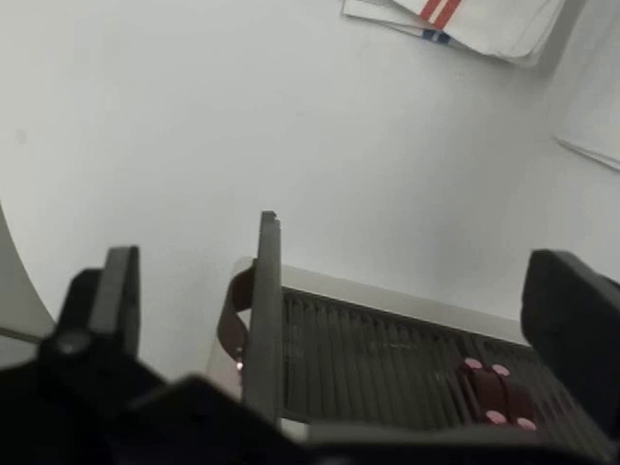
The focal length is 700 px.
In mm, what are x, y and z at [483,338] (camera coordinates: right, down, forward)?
(169, 105, 741)

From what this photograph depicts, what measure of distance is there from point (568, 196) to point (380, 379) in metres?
0.268

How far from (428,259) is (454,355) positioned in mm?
109

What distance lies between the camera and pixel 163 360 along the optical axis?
0.827 metres

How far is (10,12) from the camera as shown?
0.669 meters

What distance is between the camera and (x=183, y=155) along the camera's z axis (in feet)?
2.378

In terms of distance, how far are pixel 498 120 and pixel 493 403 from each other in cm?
26.3

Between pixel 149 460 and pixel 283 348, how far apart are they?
1.844 feet

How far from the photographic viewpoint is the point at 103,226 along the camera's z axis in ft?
2.493

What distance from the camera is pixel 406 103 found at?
69.8cm

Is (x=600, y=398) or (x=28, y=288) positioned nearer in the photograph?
(x=600, y=398)

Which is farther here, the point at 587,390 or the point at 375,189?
the point at 375,189

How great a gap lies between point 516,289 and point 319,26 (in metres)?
0.342

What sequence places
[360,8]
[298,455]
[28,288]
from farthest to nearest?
[28,288], [360,8], [298,455]

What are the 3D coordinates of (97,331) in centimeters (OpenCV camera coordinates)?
(-3.6, 1.7, 11.7)

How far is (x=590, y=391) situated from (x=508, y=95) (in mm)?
585

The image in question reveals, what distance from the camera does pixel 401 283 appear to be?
2.545 feet

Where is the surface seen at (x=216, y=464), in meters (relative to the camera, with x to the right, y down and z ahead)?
(-0.011, 0.028, 0.085)

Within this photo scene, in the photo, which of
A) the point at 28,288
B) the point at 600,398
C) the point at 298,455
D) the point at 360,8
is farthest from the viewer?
the point at 28,288

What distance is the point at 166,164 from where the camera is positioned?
729 mm

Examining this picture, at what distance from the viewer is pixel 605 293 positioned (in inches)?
5.79

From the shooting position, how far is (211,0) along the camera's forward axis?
0.662 meters

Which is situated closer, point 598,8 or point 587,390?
point 587,390
